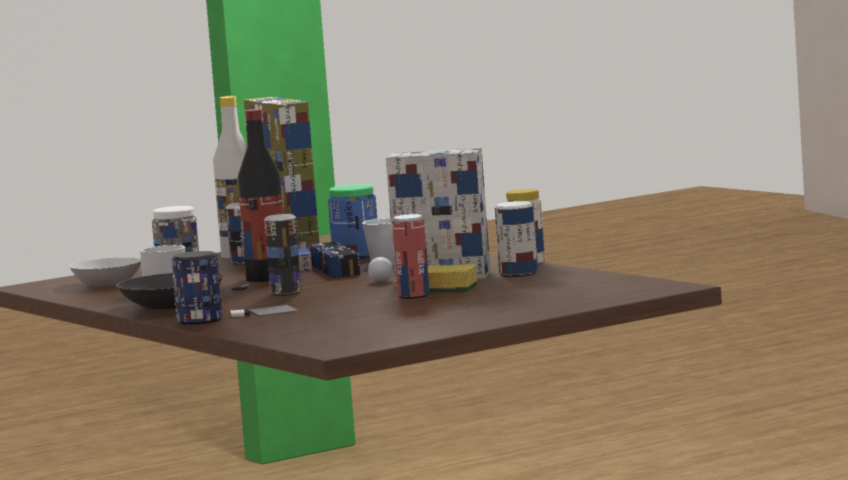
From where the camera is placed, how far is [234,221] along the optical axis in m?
4.945

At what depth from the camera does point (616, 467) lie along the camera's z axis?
6052mm

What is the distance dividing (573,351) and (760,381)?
766mm

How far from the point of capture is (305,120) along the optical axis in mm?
5007

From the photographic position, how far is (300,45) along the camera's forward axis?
6.328 metres

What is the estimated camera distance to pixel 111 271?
4.781 m

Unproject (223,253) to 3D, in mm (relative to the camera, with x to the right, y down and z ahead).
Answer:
(-379, 26, 5074)

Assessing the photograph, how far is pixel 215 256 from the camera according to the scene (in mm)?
4324

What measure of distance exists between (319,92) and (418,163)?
1832 millimetres

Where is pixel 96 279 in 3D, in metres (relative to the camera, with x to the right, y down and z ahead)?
(-0.585, 0.071, 4.791)

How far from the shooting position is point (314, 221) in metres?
5.034

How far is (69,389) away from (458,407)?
1269mm

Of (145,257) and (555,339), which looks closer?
(145,257)

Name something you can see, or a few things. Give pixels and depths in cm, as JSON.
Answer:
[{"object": "bowl", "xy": [106, 270], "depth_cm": 477.7}, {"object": "tile", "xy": [273, 310], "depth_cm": 438.7}]

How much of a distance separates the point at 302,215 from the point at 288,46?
4.441 ft

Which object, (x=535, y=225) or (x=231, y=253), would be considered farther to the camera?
(x=231, y=253)

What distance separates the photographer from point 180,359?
7.869 metres
